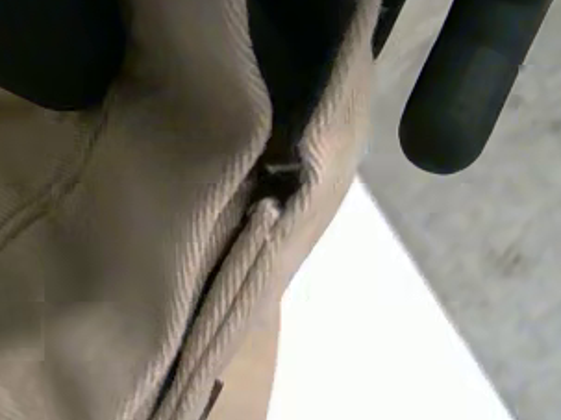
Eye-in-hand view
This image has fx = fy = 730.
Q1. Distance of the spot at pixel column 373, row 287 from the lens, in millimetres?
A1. approximately 600 millimetres

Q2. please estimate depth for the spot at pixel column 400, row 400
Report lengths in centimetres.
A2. approximately 56.2 centimetres

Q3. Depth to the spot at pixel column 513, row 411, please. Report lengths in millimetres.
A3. approximately 673 millimetres

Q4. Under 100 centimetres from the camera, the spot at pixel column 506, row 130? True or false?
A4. true

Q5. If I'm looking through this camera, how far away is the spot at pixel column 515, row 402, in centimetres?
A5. approximately 67.2 centimetres

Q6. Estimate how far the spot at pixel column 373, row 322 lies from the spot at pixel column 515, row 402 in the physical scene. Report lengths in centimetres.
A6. approximately 18.2 centimetres

